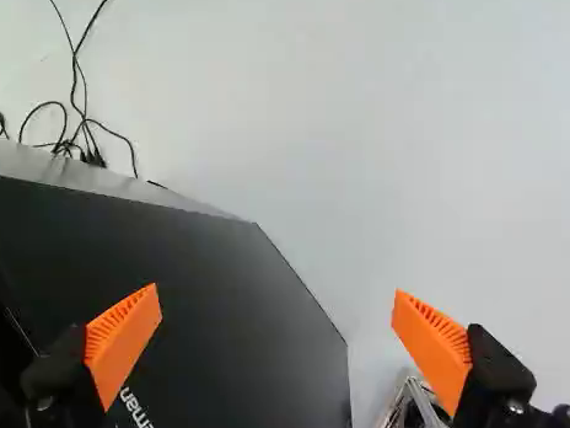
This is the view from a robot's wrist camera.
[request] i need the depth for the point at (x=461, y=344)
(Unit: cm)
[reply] about 13.1 centimetres
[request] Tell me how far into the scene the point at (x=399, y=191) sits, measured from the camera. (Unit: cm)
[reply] about 87.8 centimetres
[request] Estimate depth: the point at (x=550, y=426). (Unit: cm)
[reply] about 9.7 centimetres
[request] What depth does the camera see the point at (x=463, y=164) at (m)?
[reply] about 0.854 metres
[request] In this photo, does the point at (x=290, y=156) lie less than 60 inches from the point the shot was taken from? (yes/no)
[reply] yes
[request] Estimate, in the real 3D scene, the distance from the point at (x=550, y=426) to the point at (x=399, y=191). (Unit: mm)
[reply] about 830 millimetres
